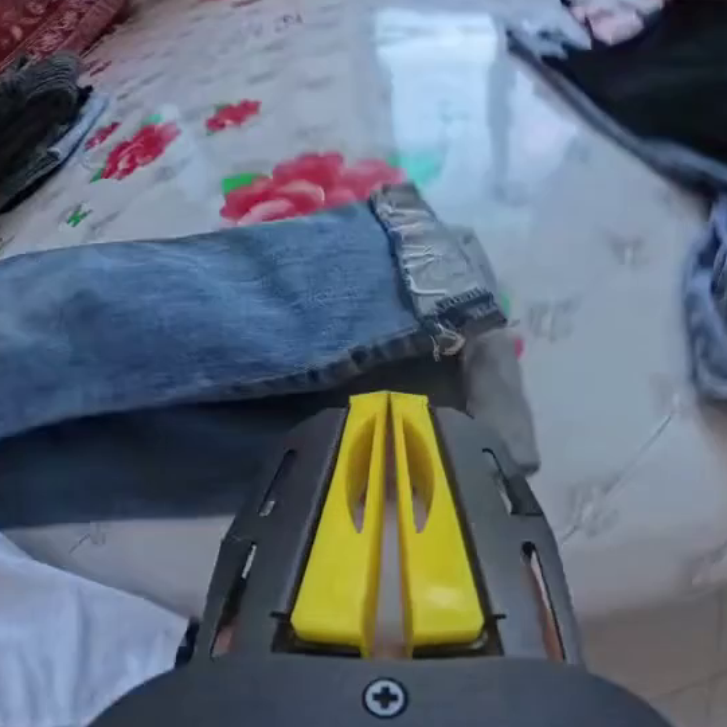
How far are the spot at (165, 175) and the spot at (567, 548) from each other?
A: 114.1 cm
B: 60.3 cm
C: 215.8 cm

B

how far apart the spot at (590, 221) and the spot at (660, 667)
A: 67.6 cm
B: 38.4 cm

B

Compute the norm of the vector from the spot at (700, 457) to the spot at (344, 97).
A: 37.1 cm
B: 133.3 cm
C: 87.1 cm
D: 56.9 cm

D

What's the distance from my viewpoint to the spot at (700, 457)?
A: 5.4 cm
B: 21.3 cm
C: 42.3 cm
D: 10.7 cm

B

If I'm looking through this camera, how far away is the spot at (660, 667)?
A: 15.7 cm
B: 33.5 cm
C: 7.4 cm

A

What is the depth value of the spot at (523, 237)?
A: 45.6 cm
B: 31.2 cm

B

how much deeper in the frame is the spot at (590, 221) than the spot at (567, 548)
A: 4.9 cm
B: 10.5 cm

B

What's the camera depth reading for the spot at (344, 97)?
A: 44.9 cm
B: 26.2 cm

A

